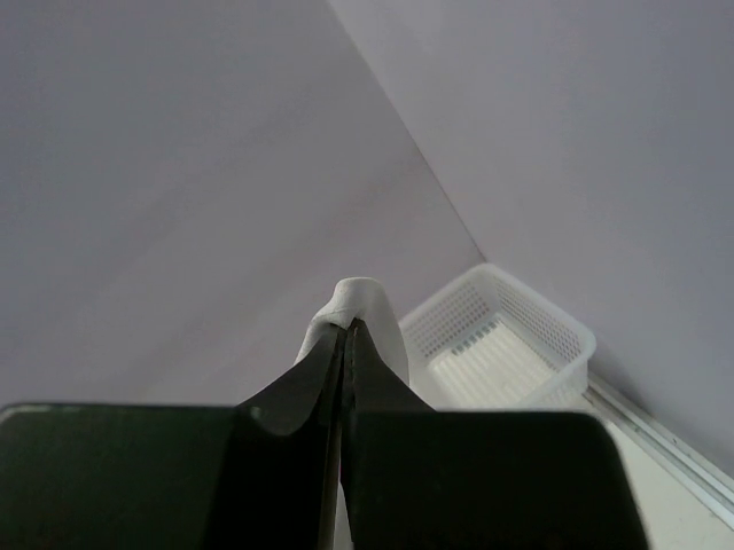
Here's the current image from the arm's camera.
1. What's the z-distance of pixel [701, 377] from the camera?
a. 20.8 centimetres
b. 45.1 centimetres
b
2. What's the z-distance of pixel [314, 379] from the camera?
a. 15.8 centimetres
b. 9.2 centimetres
b
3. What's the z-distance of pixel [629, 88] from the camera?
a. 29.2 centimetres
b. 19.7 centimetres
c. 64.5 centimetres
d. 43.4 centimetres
a
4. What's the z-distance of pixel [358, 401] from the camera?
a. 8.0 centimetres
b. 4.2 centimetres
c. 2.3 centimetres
a
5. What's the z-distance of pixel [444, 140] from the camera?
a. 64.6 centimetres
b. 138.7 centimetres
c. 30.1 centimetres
a
